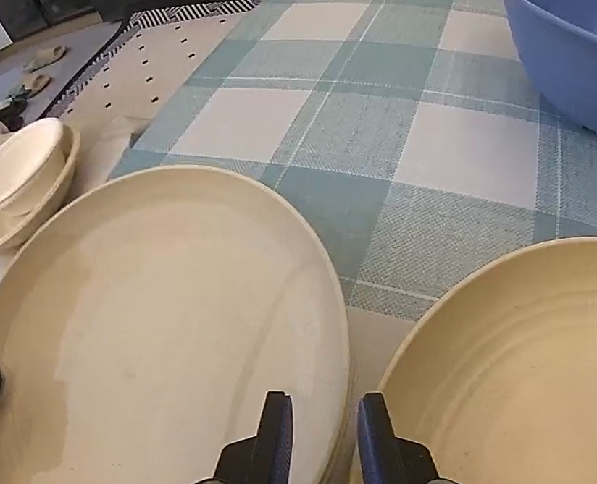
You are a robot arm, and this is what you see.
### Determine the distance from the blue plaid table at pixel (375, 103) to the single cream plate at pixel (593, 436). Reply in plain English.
The vector from the blue plaid table at pixel (375, 103) to the single cream plate at pixel (593, 436) has a length of 24.0 centimetres.

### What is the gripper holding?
Nothing

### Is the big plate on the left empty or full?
The big plate on the left is empty.

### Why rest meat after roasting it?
Resting lets the juices settle back through the meat so that it stays moist when cut.

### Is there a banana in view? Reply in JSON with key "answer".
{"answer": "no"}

